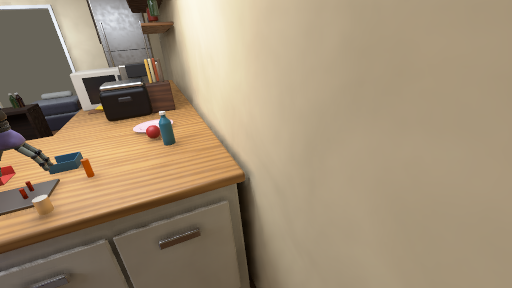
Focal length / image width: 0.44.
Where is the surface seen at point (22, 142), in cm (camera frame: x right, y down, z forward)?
(-78.0, -0.5, 78.7)

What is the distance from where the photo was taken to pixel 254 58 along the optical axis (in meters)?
0.73

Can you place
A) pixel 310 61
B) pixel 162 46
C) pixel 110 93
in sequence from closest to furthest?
1. pixel 310 61
2. pixel 110 93
3. pixel 162 46

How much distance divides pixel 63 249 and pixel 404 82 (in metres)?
1.21

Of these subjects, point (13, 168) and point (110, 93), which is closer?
point (13, 168)

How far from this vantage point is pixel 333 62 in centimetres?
41.9

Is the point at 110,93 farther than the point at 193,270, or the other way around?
the point at 110,93

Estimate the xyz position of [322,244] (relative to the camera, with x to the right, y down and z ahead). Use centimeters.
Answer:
(17.1, 25.8, 60.4)

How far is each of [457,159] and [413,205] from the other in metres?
0.10

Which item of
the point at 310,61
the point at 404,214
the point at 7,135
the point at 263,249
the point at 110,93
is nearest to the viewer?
the point at 404,214

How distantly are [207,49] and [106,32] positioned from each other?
3141 millimetres

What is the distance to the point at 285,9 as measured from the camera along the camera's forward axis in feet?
1.70

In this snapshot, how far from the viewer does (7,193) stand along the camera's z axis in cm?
101.1

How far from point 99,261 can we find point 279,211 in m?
0.76

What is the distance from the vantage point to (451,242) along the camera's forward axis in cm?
30.0

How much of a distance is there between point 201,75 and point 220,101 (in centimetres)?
44.2

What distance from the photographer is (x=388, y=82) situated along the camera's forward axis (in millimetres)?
329

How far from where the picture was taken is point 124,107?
1917 millimetres

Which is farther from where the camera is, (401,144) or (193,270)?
(193,270)

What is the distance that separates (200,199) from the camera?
3.492ft

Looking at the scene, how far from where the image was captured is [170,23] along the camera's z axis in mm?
2275

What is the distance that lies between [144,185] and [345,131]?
2.924ft

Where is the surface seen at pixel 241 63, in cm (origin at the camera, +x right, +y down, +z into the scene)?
(-5.2, -28.8, 84.3)
